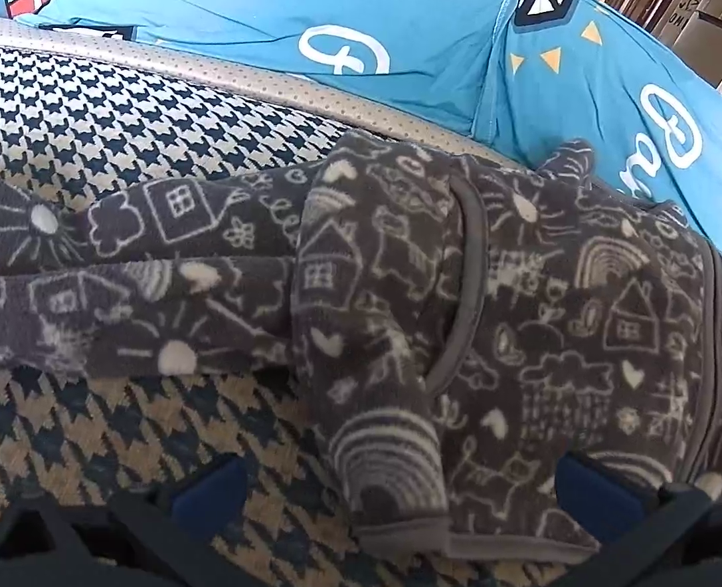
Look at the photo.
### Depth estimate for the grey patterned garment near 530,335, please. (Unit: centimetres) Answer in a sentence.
It's roughly 19.8 centimetres from the lens.

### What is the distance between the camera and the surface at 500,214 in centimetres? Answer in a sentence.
It's roughly 21.5 centimetres from the lens.

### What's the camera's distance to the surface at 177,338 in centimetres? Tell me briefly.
18.1 centimetres, roughly.

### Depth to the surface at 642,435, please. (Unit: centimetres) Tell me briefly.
Somewhere near 17.6 centimetres.

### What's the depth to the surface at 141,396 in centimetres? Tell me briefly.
Around 18.0 centimetres.

